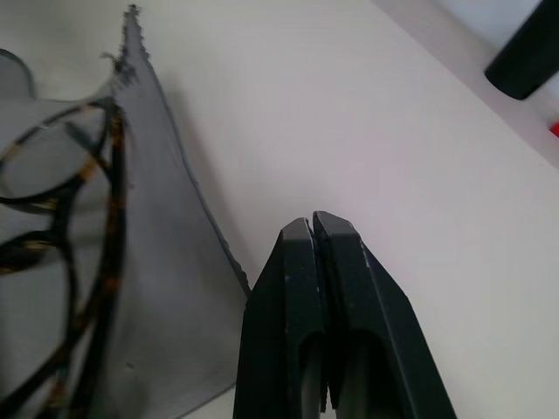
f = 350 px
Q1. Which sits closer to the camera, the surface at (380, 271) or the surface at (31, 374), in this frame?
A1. The surface at (380, 271) is in front.

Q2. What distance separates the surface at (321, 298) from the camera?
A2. About 6.7 cm.

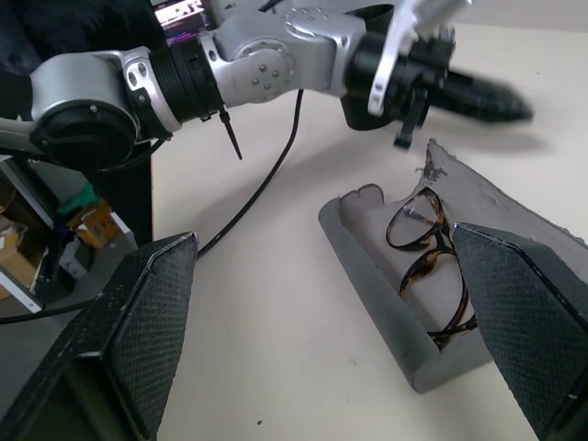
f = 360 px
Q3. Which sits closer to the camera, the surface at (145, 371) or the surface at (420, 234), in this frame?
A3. The surface at (145, 371) is in front.

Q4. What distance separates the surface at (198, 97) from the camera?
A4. About 27.6 cm.

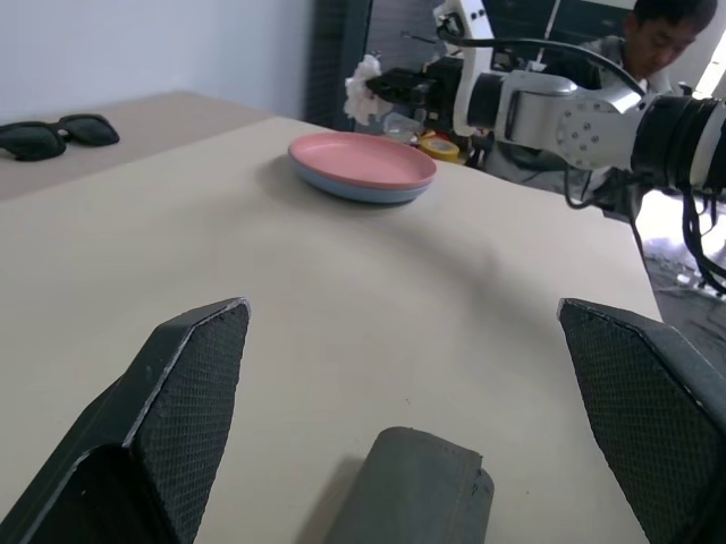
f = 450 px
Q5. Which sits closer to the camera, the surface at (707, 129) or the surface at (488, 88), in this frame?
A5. The surface at (707, 129) is in front.

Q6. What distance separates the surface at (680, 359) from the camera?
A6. About 6.8 cm.

